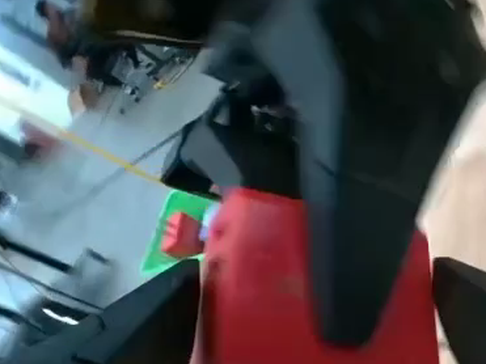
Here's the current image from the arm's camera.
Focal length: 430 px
gripper tip distance to the red block seen at x=273, y=338:
22mm
